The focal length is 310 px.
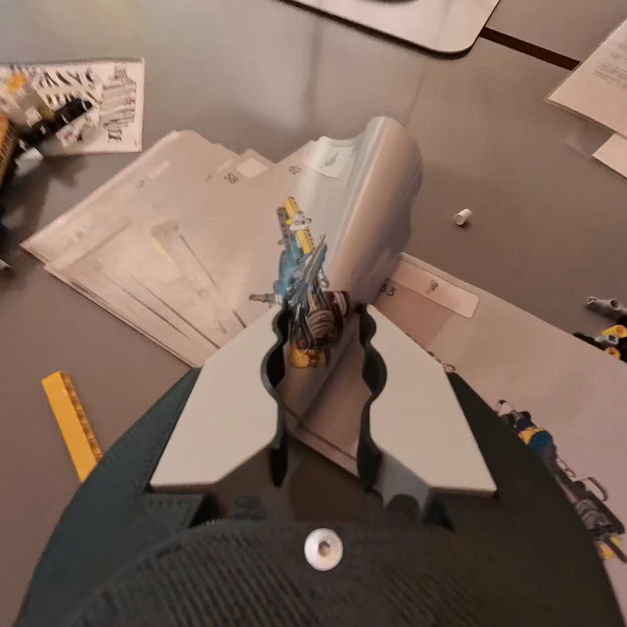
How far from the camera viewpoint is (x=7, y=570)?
0.415 ft

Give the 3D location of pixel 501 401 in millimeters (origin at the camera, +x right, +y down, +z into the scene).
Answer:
(98, 47, 156)

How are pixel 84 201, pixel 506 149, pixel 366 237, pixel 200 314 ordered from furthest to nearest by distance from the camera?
1. pixel 506 149
2. pixel 84 201
3. pixel 200 314
4. pixel 366 237

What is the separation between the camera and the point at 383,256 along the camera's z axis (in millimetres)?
154

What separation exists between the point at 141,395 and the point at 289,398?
0.256 ft

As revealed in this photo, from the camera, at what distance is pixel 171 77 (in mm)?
268

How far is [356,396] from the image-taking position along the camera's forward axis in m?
0.159

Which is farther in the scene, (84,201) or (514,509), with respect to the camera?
(84,201)

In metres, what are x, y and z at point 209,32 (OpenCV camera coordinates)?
(-0.090, -0.245, 0.296)

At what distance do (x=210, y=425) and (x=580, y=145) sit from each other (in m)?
0.332

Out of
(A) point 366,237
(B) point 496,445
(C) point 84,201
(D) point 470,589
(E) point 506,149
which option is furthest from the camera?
(E) point 506,149

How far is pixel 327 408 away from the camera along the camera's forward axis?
0.156m

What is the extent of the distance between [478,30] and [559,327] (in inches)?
11.87

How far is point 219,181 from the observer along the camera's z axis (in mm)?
221

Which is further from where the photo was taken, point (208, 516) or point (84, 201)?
point (84, 201)

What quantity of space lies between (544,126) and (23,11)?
1.484 ft

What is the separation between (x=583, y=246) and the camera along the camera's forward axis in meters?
0.205

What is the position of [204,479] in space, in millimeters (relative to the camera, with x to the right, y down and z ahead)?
(-22, 34, 62)

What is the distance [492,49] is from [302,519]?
41.2cm

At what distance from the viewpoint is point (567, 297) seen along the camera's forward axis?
0.187 m

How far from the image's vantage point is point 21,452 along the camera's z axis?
0.146 metres

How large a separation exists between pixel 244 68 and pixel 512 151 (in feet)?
0.743

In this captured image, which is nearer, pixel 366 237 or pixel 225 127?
pixel 366 237
